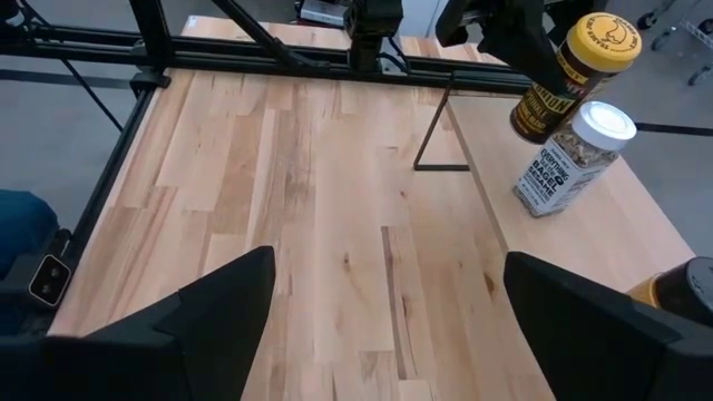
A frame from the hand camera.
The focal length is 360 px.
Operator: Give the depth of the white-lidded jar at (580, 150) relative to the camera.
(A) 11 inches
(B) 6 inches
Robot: A
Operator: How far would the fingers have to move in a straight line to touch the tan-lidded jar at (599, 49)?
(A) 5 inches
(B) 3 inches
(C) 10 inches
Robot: C
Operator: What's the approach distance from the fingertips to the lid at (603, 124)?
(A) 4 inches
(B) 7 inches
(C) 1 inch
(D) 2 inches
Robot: B
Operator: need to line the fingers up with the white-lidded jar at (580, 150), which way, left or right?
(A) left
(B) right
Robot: B
